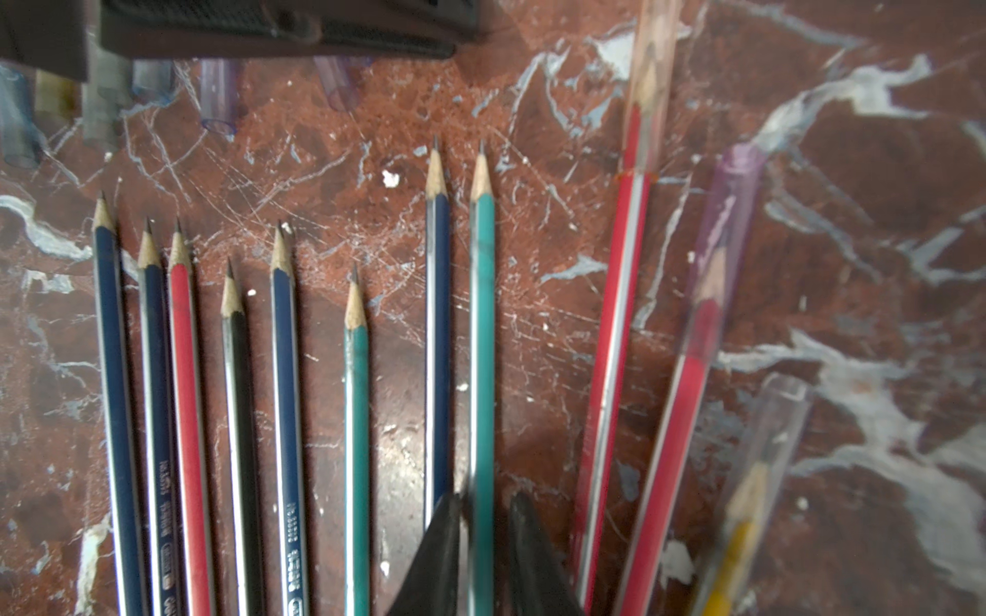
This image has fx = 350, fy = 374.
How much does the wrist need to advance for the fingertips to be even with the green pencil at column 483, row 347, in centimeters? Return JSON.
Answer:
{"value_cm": 2}
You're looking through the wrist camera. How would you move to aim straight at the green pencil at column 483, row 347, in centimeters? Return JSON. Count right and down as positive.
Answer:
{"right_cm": 0, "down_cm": -4}
